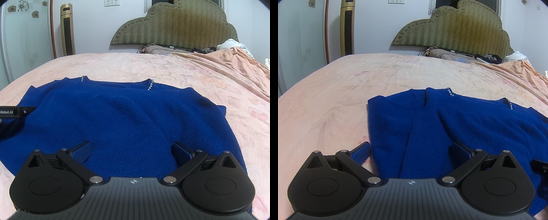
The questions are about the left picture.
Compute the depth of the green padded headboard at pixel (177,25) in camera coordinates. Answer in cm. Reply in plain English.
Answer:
Along the camera's viewing axis, the green padded headboard at pixel (177,25) is 112.8 centimetres out.
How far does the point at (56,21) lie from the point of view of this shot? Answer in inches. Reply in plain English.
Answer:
The point at (56,21) sits 39.6 inches from the camera.
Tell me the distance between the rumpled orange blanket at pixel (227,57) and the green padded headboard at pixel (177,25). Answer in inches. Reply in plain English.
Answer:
The distance of the rumpled orange blanket at pixel (227,57) from the green padded headboard at pixel (177,25) is about 36.5 inches.
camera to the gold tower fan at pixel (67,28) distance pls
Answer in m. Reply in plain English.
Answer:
Looking through the camera, the gold tower fan at pixel (67,28) is about 0.909 metres away.
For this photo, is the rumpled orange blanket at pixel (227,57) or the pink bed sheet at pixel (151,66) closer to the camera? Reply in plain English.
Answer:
Measured from the camera, the closer of the rumpled orange blanket at pixel (227,57) and the pink bed sheet at pixel (151,66) is the pink bed sheet.
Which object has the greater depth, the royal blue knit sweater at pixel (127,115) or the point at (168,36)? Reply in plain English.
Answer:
Between the point at (168,36) and the royal blue knit sweater at pixel (127,115), the one that lies farther from the camera is the point at (168,36).
